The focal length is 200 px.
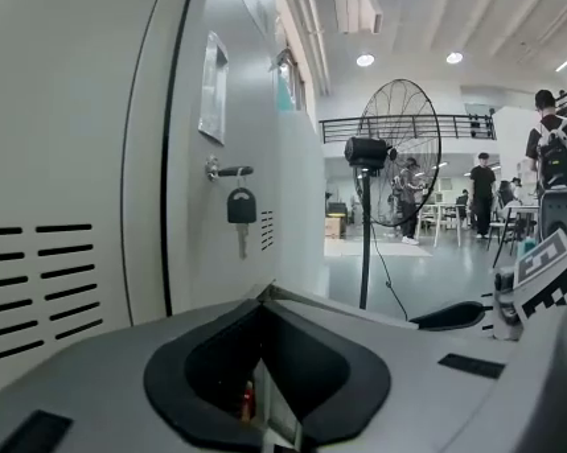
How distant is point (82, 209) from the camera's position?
7.3 cm

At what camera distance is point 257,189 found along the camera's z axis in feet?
0.90

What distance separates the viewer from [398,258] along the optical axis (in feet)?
9.61

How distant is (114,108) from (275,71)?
406 mm

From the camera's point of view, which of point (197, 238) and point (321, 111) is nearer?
point (197, 238)

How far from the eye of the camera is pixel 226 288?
0.658 feet

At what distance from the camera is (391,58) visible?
155.51 inches

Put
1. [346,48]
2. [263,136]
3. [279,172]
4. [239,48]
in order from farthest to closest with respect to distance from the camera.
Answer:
[346,48], [279,172], [263,136], [239,48]

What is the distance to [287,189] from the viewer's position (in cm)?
42.4

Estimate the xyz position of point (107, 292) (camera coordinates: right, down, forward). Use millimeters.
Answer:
(-100, 42, 89)

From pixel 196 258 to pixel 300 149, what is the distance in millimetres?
348

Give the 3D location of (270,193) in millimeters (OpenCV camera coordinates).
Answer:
(-22, -57, 337)

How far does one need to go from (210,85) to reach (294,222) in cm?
32.4

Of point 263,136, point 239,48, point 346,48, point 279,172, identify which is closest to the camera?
point 239,48

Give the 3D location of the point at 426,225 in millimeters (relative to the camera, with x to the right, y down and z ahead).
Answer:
(3124, 42, 3964)

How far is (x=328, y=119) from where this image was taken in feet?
17.19

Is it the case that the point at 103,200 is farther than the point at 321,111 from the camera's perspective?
No

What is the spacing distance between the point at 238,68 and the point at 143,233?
21.8cm

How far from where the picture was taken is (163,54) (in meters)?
0.10

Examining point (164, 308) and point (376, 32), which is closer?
point (164, 308)

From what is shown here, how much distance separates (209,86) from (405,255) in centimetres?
357.5

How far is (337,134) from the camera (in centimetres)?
537.3

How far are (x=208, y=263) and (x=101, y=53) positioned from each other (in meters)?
0.17
